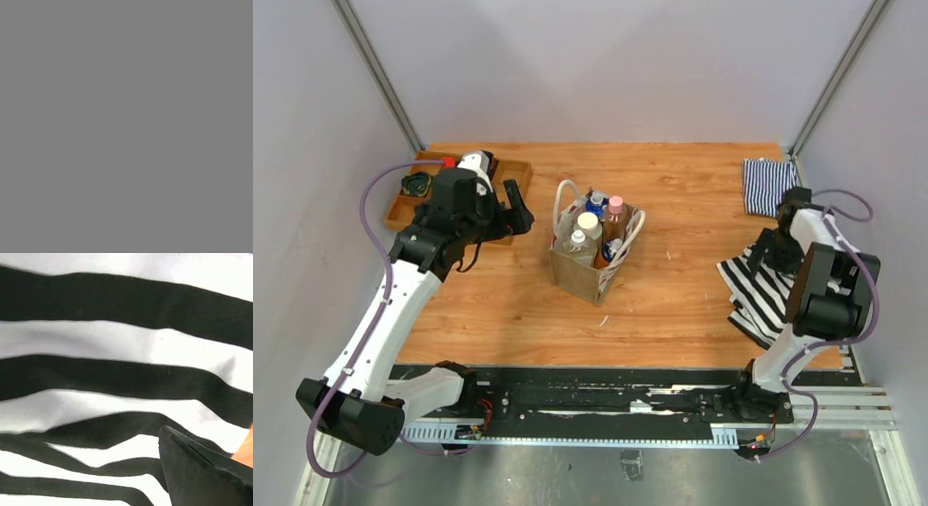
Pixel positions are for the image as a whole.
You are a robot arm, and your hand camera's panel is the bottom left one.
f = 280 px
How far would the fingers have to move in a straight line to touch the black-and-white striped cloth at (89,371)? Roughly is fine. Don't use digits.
Four centimetres
